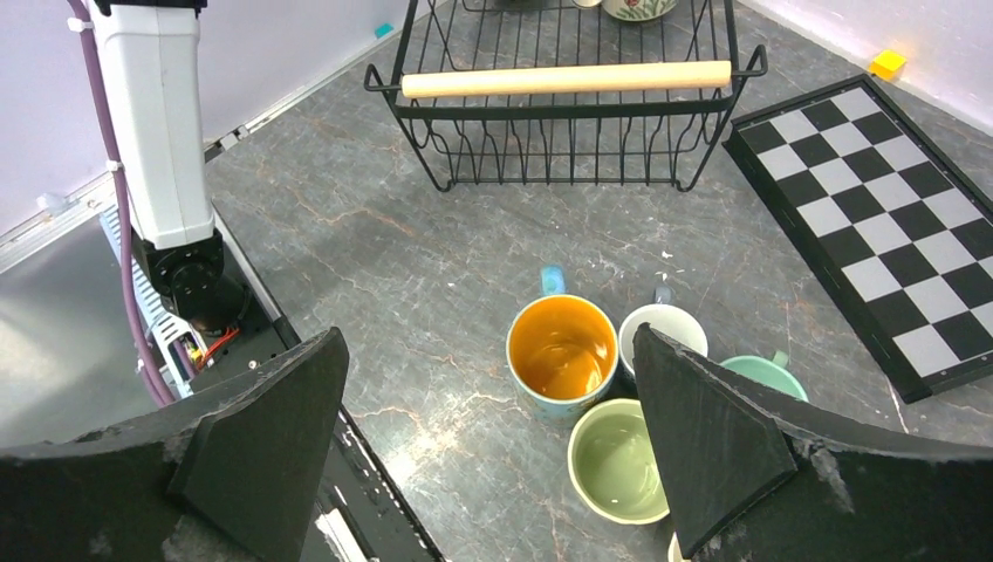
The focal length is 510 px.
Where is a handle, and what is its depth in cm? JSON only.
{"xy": [650, 75], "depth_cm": 37.0}
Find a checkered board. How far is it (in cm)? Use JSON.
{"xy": [881, 211], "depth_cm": 47.5}
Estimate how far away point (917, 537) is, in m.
0.054
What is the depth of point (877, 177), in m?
0.490
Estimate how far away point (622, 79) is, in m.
0.374
